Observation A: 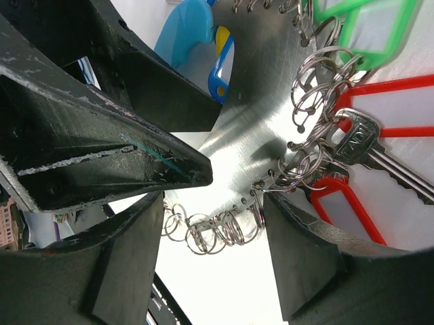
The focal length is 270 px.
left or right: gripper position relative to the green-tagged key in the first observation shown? left
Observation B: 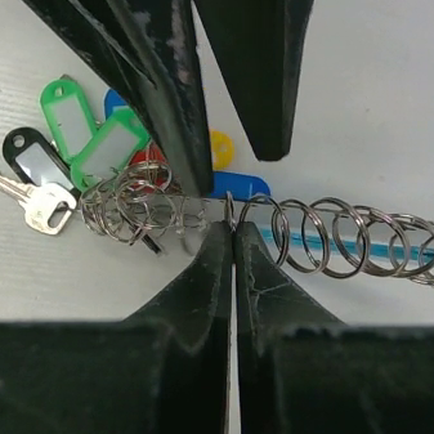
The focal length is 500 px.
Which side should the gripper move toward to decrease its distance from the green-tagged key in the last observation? left
